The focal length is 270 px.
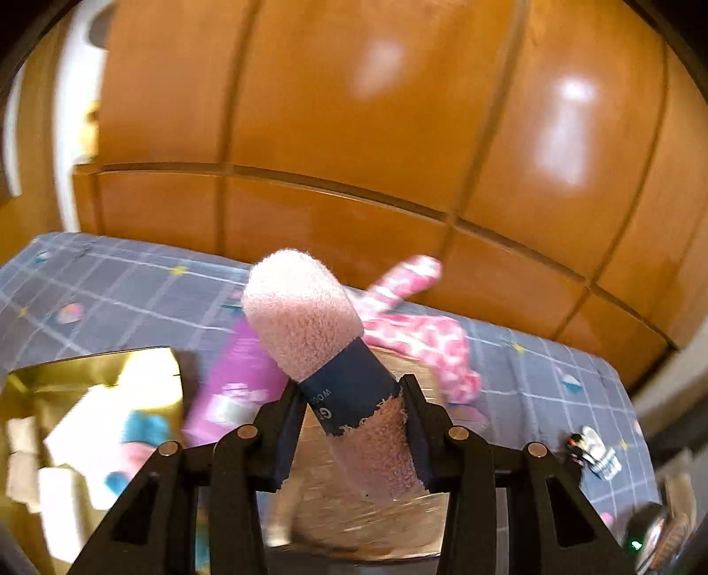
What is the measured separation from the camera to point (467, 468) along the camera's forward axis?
6.0 cm

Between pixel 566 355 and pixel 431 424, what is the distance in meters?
0.618

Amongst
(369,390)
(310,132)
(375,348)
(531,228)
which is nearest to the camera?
(369,390)

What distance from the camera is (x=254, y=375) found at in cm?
18.2

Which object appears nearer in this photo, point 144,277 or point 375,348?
point 375,348

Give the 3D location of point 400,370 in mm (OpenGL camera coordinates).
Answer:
(39, -50, -213)

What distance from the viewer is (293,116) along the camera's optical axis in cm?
31.8

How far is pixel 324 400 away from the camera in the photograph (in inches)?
3.98

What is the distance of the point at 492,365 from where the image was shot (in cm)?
40.0

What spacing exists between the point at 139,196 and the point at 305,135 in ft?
1.233

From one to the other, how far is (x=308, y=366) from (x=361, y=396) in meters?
0.024

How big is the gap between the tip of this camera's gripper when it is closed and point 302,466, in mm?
63

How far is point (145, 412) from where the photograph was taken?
0.189 m

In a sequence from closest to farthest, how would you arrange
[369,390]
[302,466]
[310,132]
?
[369,390], [302,466], [310,132]

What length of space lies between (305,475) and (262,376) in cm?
8.0

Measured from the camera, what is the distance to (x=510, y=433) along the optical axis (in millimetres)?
305

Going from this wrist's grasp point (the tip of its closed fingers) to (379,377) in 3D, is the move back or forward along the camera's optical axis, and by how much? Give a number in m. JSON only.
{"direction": "back", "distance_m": 0.024}

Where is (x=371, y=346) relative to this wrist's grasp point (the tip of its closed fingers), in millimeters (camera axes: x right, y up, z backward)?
(17, 3, -96)

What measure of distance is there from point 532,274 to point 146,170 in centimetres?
78.1

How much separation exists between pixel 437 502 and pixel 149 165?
2.098 ft

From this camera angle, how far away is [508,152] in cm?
31.4

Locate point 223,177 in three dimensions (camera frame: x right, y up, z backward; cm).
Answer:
(-21.5, 22.1, -38.2)

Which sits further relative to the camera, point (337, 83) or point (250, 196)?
point (250, 196)

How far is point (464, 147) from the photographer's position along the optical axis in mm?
323

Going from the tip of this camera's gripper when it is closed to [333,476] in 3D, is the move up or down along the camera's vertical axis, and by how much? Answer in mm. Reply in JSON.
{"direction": "down", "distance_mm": 62}

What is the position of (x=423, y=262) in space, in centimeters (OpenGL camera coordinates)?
(7.6, 4.8, -27.9)
